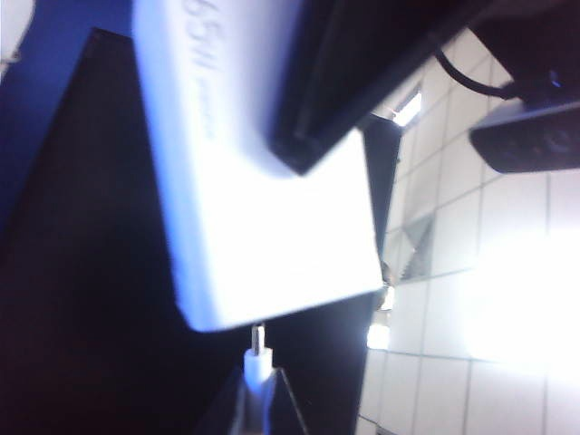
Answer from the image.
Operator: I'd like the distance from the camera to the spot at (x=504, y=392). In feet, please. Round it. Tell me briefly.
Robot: That's 7 feet.
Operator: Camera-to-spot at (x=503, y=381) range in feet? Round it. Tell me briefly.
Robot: Approximately 7 feet.
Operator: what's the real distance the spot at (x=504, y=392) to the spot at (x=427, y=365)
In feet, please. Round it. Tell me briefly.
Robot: That's roughly 2 feet.
